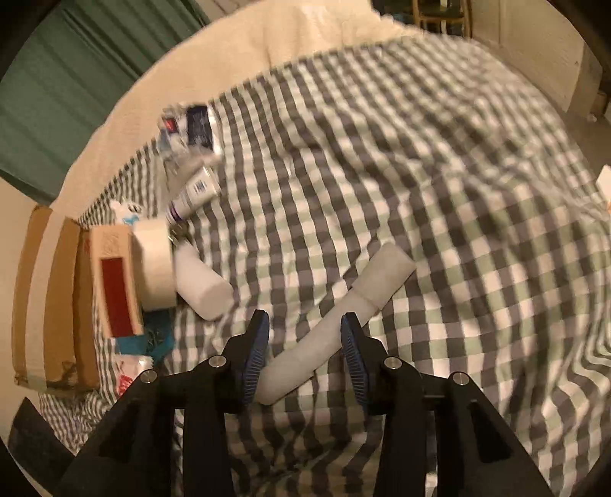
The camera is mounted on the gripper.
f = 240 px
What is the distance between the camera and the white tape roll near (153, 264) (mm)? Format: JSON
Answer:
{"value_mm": 139}
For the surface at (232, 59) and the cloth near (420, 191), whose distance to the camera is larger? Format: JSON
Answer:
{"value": "surface at (232, 59)"}
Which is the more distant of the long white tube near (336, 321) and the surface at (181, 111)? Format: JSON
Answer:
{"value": "surface at (181, 111)"}
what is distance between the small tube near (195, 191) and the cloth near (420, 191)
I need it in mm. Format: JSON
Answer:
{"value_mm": 187}
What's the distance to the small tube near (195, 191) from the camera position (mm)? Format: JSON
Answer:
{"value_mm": 196}
